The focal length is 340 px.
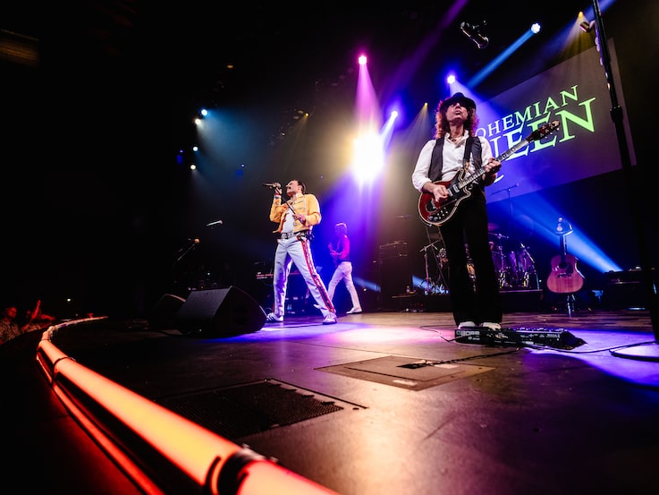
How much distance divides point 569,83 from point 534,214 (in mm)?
2677

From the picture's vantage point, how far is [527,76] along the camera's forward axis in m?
7.20

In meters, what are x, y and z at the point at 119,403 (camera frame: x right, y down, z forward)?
(-0.64, 0.47, 1.02)

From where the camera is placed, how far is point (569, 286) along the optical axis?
5.86 metres

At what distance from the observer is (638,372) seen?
1438 millimetres

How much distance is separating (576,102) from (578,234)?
104 inches

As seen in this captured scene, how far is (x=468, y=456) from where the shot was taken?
0.77 m

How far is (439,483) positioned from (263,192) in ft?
37.8

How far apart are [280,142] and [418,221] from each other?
15.8ft

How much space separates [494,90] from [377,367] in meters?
8.22

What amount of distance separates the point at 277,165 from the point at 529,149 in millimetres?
7152

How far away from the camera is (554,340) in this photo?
2.15m

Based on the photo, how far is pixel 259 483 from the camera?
18.2 inches

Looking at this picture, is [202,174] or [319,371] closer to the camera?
[319,371]

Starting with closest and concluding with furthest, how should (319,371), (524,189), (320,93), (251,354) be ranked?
(319,371), (251,354), (524,189), (320,93)

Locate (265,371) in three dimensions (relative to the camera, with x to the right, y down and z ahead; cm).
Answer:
(-36, 68, 188)

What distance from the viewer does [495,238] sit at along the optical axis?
25.4 feet

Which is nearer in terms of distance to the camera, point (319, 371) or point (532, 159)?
point (319, 371)

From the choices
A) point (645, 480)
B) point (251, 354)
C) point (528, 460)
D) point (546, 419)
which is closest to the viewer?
point (645, 480)

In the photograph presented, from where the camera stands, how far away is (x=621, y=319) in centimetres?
400

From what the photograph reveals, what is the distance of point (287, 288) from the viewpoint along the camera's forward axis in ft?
33.2

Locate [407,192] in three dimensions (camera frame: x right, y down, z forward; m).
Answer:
(2.24, -1.61, 9.72)

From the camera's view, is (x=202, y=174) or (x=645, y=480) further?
(x=202, y=174)
